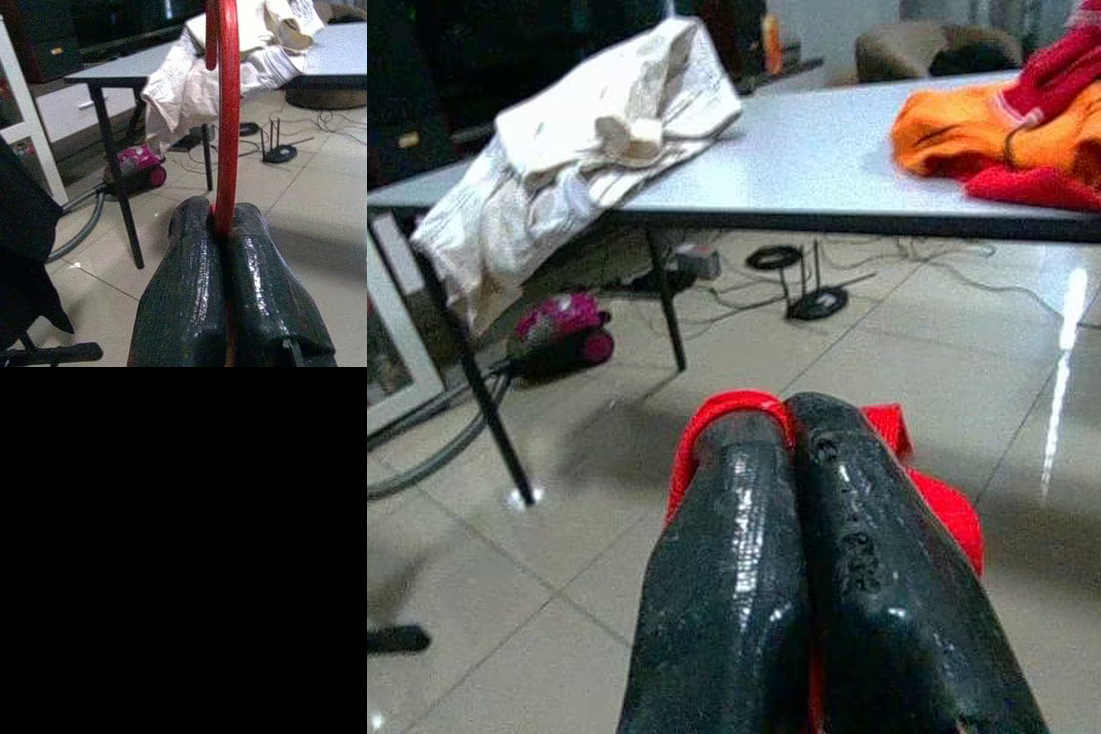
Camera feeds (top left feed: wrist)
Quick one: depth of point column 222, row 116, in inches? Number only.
2.7
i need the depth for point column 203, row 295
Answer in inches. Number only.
2.4
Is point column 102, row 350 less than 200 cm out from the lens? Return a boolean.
true
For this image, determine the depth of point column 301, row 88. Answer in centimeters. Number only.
61.2
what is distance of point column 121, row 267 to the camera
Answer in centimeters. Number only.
119.8
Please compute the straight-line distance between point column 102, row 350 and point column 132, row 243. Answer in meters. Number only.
0.332
